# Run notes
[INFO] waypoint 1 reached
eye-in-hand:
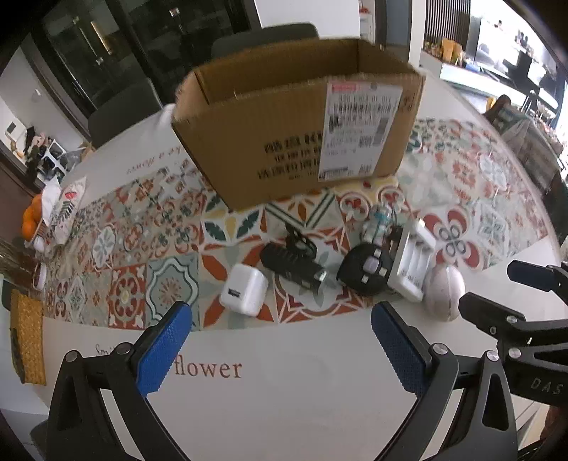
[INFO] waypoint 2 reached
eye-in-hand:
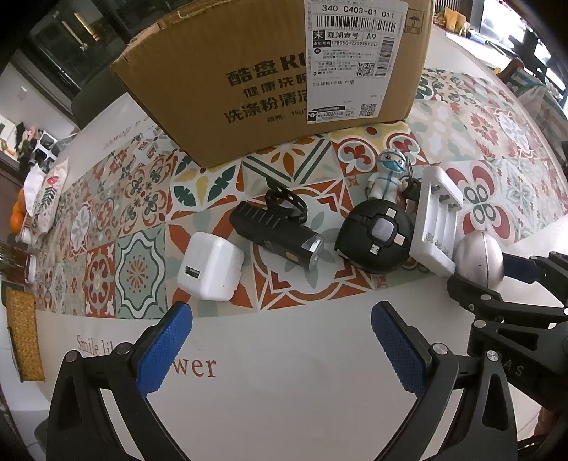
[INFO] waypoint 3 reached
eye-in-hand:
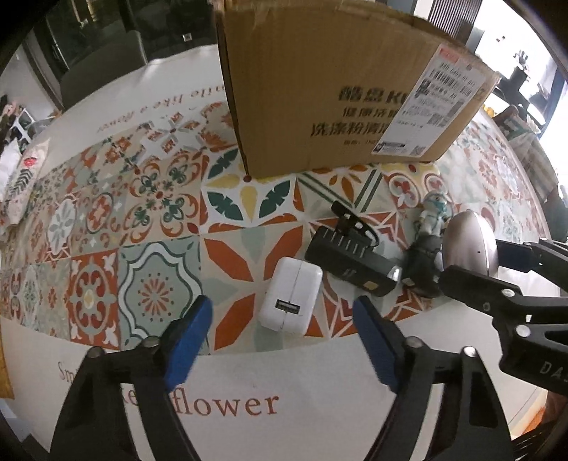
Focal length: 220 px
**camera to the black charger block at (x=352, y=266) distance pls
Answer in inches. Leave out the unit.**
5.7

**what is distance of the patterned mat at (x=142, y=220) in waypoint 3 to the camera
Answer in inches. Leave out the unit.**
7.2

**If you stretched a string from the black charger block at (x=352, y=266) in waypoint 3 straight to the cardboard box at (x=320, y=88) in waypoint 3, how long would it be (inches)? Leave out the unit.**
4.7

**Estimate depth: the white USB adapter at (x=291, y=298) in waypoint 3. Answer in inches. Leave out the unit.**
4.7

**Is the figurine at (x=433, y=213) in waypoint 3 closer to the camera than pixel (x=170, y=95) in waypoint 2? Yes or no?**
No.

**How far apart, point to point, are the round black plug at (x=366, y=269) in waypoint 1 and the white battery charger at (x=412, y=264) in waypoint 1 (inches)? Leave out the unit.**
2.1

